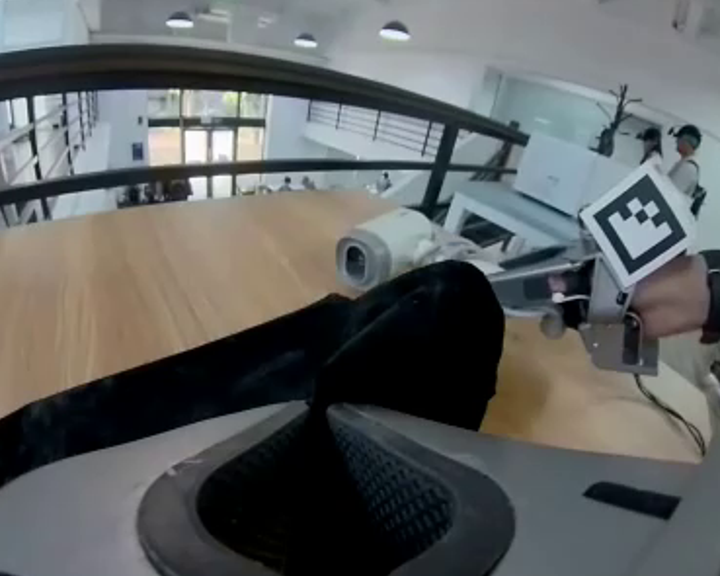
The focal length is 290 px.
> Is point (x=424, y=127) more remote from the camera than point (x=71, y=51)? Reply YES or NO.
YES
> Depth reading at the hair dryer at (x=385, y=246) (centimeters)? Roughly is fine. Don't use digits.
Thirty-one centimetres
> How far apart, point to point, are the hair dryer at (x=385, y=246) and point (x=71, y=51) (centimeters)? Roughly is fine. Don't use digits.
Fifty-seven centimetres
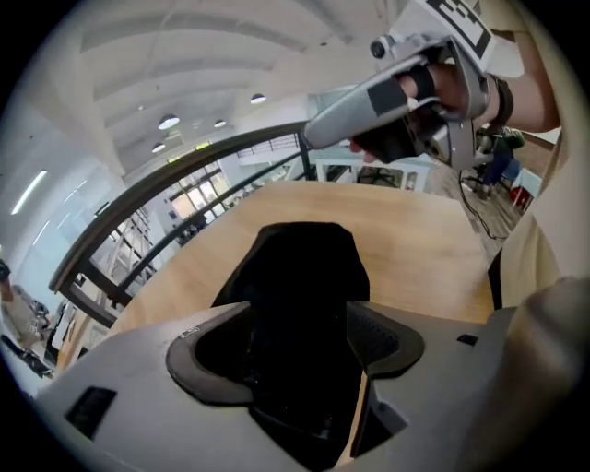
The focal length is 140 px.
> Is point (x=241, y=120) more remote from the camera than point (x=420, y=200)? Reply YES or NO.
YES
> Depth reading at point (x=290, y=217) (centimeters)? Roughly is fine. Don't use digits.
Forty centimetres
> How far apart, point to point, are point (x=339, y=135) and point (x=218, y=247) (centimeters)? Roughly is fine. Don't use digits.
Forty centimetres
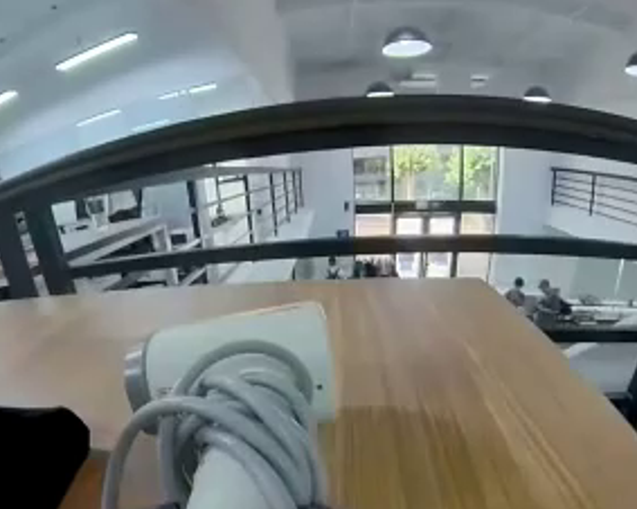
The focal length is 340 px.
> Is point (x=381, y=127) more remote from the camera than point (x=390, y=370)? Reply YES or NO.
YES
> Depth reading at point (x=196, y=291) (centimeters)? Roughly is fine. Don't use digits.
Forty-nine centimetres
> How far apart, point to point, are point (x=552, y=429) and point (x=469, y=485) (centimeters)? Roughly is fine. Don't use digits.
Nine centimetres
